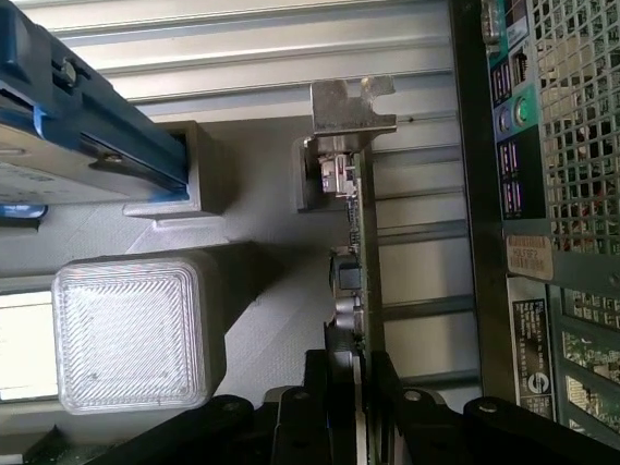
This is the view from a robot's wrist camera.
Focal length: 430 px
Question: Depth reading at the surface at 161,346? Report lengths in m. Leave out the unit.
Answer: 0.077

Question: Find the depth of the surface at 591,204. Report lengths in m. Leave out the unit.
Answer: 0.140

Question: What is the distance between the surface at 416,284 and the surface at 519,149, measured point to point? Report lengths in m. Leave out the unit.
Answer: 0.082

